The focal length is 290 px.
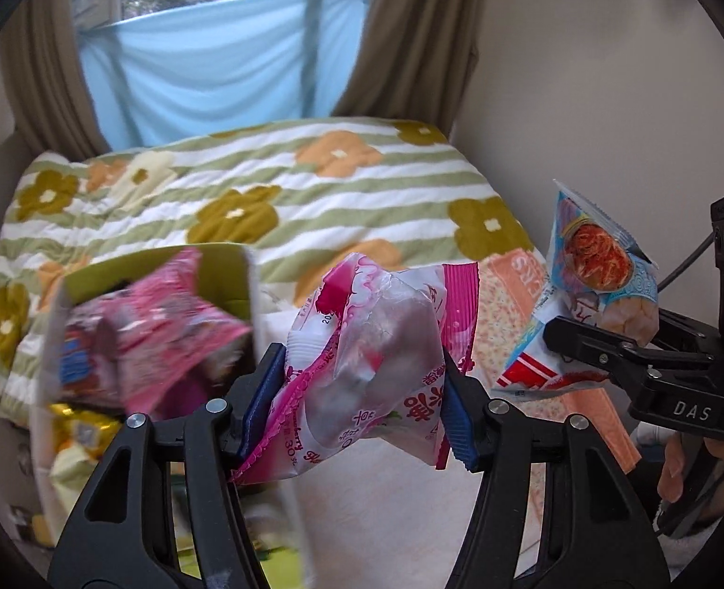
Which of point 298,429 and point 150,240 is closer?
point 298,429

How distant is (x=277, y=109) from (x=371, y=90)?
1.398ft

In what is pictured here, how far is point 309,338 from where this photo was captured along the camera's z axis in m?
0.105

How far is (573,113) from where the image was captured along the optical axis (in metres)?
0.549

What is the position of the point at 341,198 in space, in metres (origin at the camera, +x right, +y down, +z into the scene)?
(-0.060, -0.275, 0.807)

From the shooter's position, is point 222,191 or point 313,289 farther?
point 222,191

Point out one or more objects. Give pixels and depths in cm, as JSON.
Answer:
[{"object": "flowered quilt", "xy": [265, 177], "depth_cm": 83.3}, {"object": "pink strawberry candy bag", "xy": [359, 361], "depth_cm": 8.1}, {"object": "blurred snack box", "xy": [161, 318], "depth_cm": 17.4}]

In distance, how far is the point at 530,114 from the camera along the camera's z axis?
2.340 ft

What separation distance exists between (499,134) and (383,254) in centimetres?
70.3

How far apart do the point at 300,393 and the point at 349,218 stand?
72.1 centimetres

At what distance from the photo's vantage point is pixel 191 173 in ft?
2.646

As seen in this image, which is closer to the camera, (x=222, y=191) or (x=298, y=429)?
(x=298, y=429)

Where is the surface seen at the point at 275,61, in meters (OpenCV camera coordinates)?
(-0.360, -0.954, 0.874)

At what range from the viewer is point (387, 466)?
287 mm

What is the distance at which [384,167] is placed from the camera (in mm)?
923

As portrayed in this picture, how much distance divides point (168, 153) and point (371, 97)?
2.808 ft

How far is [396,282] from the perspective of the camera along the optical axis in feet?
0.295

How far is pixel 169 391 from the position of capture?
6.79 inches
